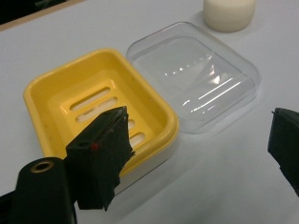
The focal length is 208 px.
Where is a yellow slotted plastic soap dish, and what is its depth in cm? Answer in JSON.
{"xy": [53, 90], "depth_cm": 19.9}
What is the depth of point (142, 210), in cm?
15.1
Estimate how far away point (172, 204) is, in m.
0.151
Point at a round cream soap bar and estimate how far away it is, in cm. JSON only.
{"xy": [228, 11], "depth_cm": 24.5}
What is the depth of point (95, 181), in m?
0.069
